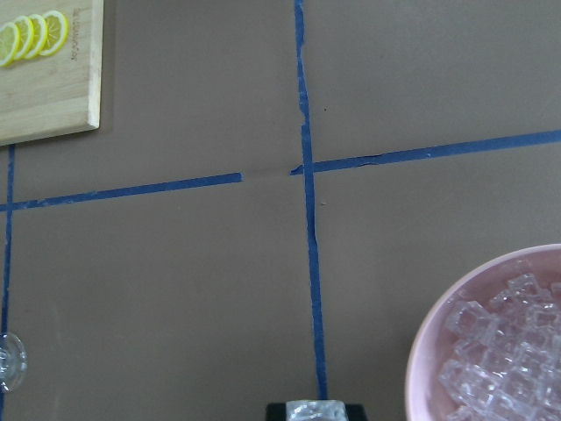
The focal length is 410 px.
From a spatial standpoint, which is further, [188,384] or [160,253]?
[160,253]

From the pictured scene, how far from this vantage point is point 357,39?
41.1cm

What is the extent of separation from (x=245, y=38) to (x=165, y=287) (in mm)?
288

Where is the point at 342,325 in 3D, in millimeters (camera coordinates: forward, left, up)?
(378, -57, -109)

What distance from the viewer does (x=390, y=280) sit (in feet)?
1.216

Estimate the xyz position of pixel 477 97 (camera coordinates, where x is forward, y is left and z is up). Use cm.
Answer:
(36.9, -17.8, 10.1)

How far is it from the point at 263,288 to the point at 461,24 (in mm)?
317

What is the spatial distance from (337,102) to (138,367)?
350 mm

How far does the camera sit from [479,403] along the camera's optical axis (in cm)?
29.6

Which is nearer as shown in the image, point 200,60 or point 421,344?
point 421,344

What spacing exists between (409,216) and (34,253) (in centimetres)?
44.6

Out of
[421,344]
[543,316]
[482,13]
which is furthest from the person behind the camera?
[482,13]

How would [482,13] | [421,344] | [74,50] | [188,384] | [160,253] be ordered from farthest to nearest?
[74,50]
[160,253]
[188,384]
[482,13]
[421,344]

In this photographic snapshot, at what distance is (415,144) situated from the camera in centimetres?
38.0

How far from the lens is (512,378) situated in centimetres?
29.0

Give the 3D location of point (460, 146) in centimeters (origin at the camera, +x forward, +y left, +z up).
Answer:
(36.8, -16.3, 5.7)

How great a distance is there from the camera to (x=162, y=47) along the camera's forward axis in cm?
48.4

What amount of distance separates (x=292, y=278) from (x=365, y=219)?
9.2cm

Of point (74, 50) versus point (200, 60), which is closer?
point (200, 60)

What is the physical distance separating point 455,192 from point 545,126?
0.093 meters

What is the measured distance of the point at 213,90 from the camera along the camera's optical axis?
0.454 metres

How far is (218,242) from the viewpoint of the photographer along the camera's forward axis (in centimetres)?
42.8

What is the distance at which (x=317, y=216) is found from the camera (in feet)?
1.311
